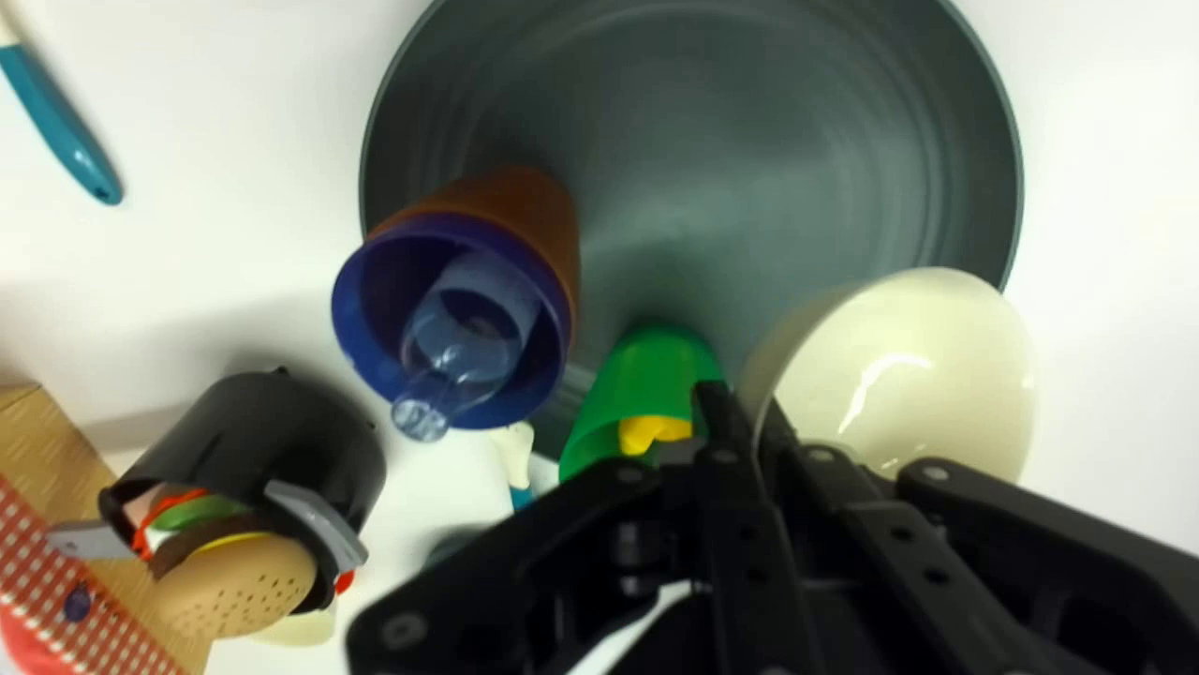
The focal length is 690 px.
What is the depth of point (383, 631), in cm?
8.6
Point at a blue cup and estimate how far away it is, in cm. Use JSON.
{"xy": [370, 300], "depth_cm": 21.8}
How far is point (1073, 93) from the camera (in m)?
0.251
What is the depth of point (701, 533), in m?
0.099
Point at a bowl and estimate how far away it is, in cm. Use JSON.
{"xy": [923, 380], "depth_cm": 17.2}
